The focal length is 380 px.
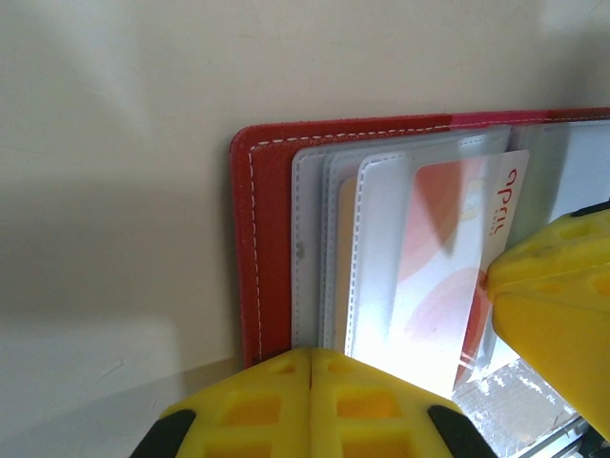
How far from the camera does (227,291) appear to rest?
0.084 m

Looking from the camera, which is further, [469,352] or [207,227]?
[469,352]

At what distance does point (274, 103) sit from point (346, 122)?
1.6cm

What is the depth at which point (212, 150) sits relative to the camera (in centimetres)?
7.2

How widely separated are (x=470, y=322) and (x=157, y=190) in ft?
0.345

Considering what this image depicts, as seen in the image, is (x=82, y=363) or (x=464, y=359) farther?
(x=464, y=359)

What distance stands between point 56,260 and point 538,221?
5.46 inches

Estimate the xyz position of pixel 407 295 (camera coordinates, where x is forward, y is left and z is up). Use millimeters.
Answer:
(98, -27, -18)

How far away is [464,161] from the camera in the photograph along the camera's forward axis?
0.310 feet

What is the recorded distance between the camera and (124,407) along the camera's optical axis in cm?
8.2

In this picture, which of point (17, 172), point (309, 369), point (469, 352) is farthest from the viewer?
point (469, 352)

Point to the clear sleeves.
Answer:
[319, 239]

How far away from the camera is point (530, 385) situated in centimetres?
19.5

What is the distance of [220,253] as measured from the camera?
80mm

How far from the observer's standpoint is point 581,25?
11.4 centimetres

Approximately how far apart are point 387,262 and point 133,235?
56mm

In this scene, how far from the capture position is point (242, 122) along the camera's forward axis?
0.073m

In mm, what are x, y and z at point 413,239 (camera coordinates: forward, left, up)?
(92, -26, -3)
